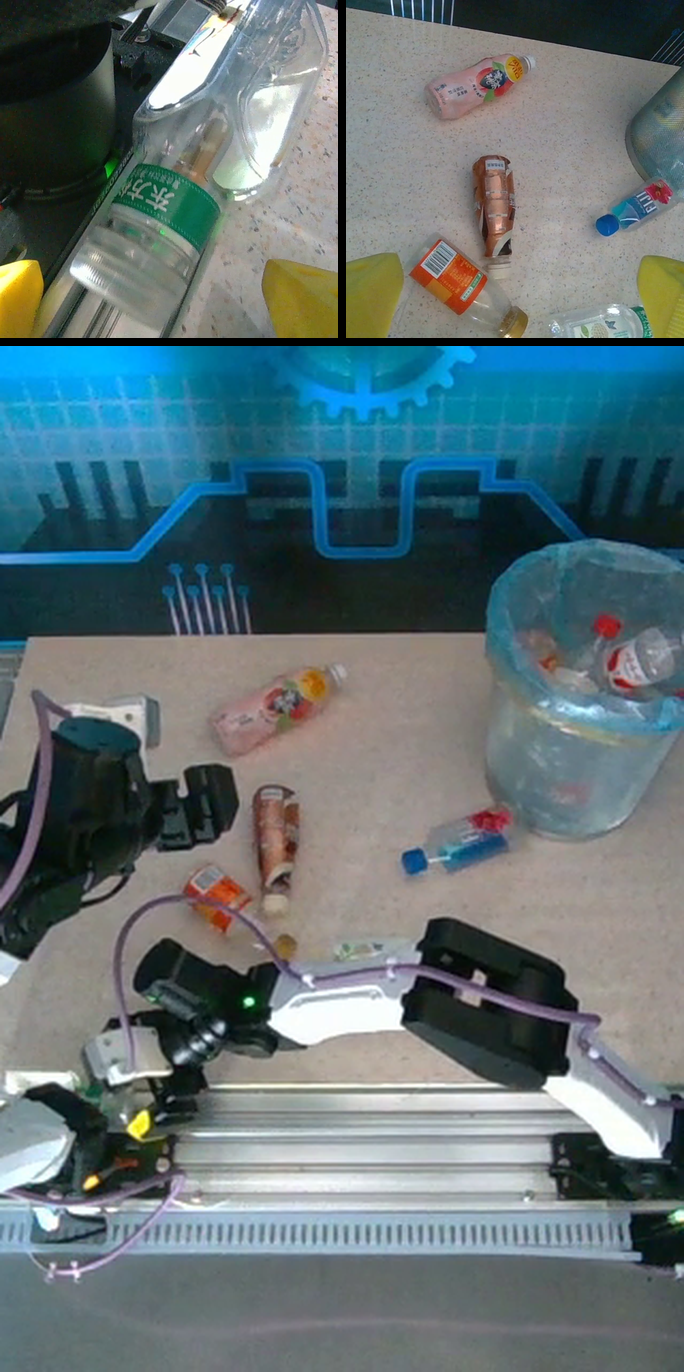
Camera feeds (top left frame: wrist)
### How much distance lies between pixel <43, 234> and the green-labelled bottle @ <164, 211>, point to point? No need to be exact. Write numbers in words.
five centimetres

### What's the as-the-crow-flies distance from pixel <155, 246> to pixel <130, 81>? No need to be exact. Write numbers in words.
ten centimetres

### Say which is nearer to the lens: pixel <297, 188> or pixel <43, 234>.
pixel <43, 234>

